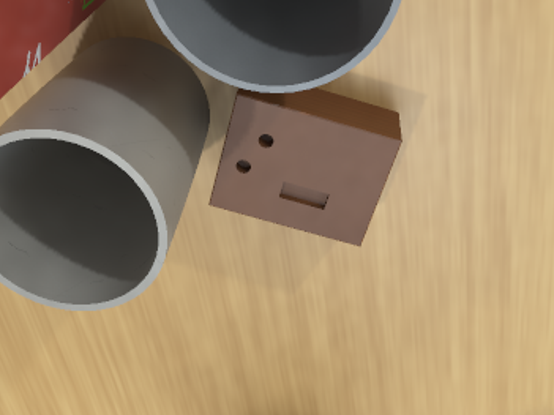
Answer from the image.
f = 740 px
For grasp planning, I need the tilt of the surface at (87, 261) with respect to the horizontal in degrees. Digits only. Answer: 89
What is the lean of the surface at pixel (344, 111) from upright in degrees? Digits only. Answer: 0
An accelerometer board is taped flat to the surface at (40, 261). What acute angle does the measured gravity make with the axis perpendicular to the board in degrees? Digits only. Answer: 89
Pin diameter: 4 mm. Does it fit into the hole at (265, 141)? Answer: yes
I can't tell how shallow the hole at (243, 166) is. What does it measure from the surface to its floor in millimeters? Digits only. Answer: 5
